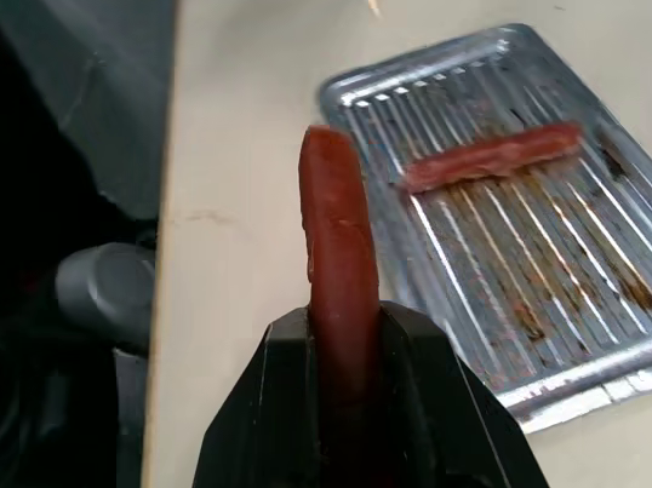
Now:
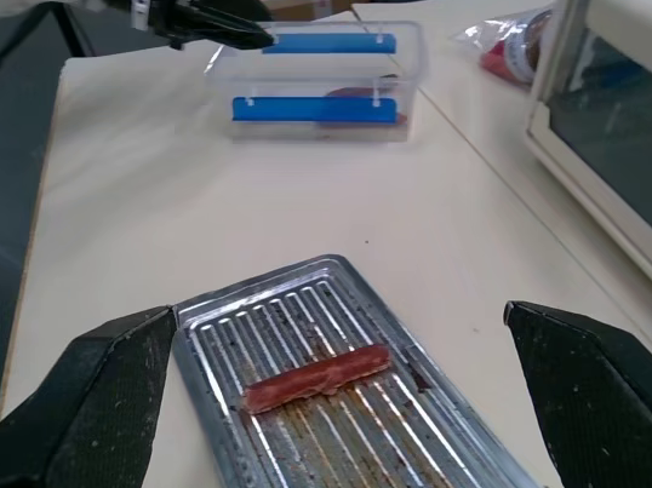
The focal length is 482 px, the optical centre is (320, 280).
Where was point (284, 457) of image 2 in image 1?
[445, 236]
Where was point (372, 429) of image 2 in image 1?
[549, 216]
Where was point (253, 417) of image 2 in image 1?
[413, 196]
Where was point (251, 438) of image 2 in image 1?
[410, 216]
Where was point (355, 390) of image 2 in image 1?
[532, 175]
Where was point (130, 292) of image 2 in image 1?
[279, 73]
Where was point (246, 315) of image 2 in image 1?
[406, 92]
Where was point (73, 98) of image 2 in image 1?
out of view
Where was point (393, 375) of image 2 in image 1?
[580, 161]
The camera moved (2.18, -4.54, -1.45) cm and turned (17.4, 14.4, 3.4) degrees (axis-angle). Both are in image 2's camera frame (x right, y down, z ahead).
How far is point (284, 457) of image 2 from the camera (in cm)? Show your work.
Same point in image 1: (445, 236)
Lens distortion: small
Without the rotation = (445, 236) rotated by (-17.4, -14.4, -3.4) degrees = (323, 380)
Shift in y = 380 − 457 = -77 px
Pixels from centre = 380 − 280 = 100 px
Depth = (focal length × move down − pixels from centre × move ahead) ÷ shift = (482 × (-4.54) − 100 × (-1.45)) ÷ (-77) = (-2188.28 − (-145)) ÷ (-77) = -2043.28 ÷ (-77) = 26.5 cm
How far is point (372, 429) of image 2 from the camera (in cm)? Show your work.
Same point in image 1: (549, 216)
Lens distortion: small
Without the rotation = (549, 216) rotated by (-17.4, -14.4, -3.4) degrees = (414, 354)
Shift in y = 354 − 429 = -75 px
Pixels from centre = 354 − 280 = 74 px
Depth = (focal length × move down − pixels from centre × move ahead) ÷ shift = (482 × (-4.54) − 74 × (-1.45)) ÷ (-75) = (-2188.28 − (-107.3)) ÷ (-75) = -2080.98 ÷ (-75) = 27.7 cm
